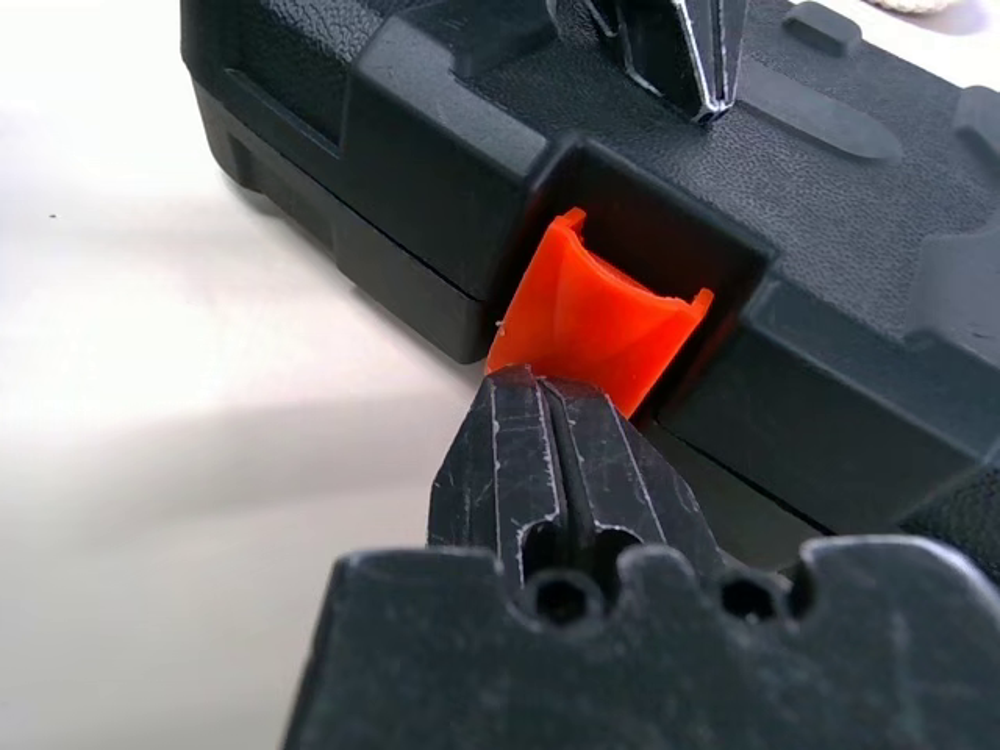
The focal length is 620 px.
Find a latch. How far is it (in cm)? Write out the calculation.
Position in the image: (600, 321)
Edges: (520, 282), (663, 372)
Apparent span = √((663 - 520)² + (372 - 282)²) = 169 px
True span ≈ 2.5 cm
Distance = focal length · true span / apparent span = 620 · 2.5 / 169 = 9.2 cm
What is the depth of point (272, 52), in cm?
11.0
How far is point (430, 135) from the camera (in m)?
0.09
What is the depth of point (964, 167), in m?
0.12
